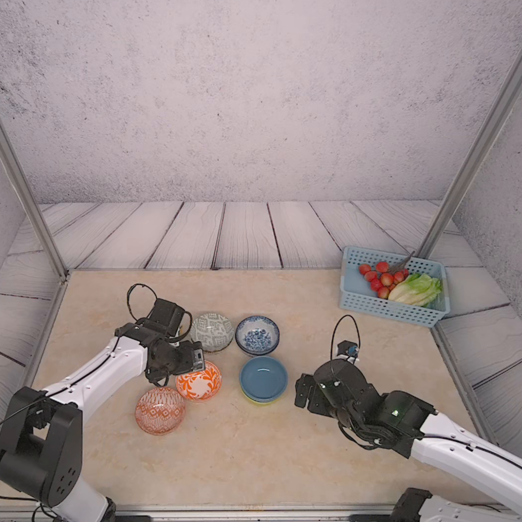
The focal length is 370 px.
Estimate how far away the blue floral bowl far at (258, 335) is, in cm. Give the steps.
Opposite edges: (235, 335), (280, 335)
Real span ≈ 12.2 cm
Span in the image = 280 − 235 = 45 px
Distance = focal length × real span ÷ span in the image = 370 × 12.2 ÷ 45 = 100.3 cm
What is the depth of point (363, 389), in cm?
58.6
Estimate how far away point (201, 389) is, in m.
0.945
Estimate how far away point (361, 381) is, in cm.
58.7
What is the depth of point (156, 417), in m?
0.905
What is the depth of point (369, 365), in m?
1.008
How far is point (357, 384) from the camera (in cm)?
58.3
